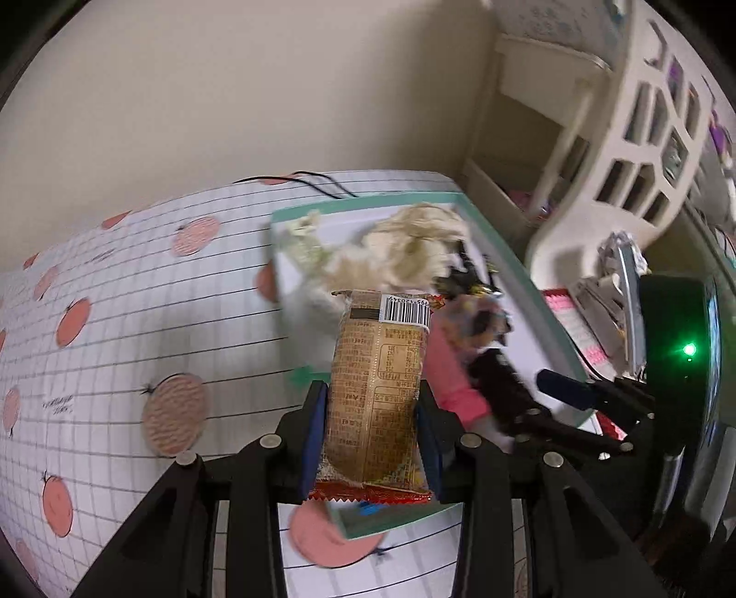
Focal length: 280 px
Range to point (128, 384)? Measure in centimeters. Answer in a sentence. The range from the camera to point (128, 384) is 17.8 centimeters.
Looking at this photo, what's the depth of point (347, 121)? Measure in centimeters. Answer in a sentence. In this image, the depth of point (347, 121) is roughly 38.2 centimeters.
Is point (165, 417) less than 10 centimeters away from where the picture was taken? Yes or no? No.
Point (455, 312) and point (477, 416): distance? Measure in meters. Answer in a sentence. The estimated distance from point (477, 416) to point (455, 312) is 0.081 meters.
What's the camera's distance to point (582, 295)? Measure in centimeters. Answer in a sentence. Point (582, 295) sits 29.4 centimeters from the camera.
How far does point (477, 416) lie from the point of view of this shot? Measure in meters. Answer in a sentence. The range from the camera to point (477, 416) is 0.167 meters.
